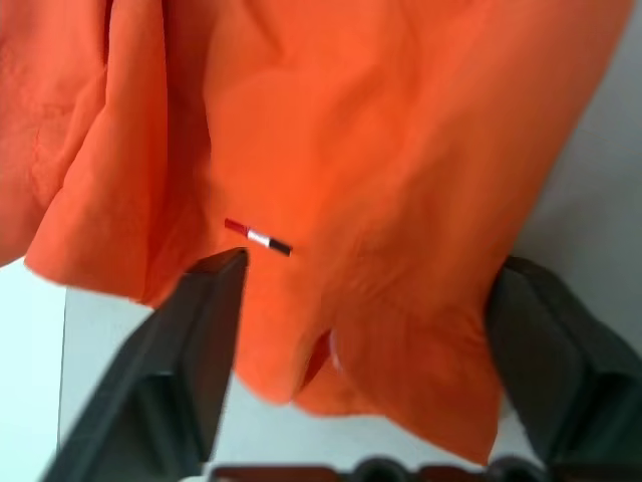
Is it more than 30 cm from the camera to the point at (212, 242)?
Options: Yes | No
No

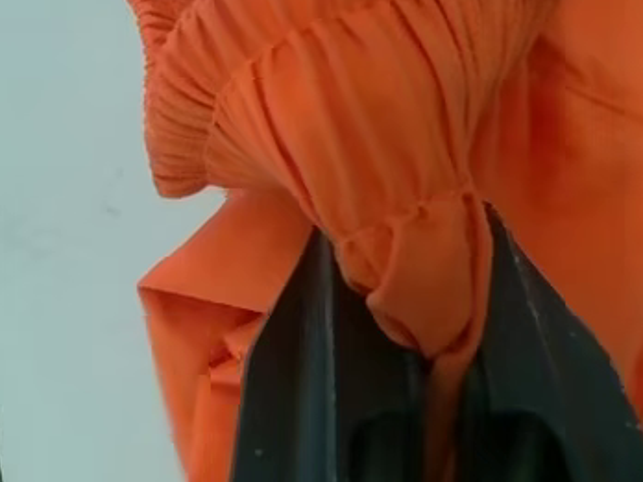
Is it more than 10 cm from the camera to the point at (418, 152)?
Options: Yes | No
No

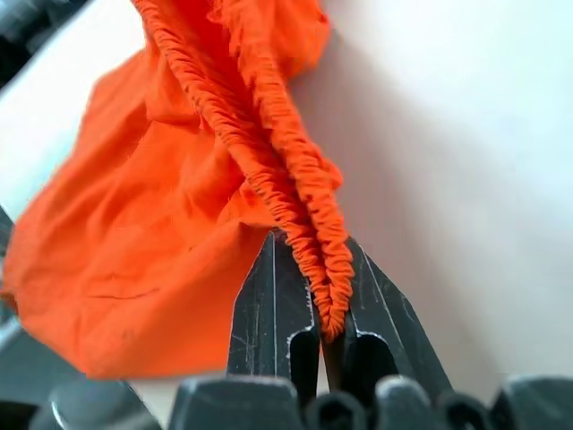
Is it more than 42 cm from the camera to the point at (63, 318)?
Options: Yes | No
No

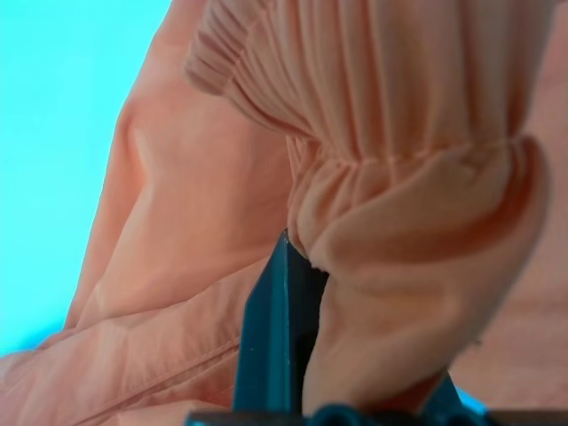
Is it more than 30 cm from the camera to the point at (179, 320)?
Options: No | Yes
No

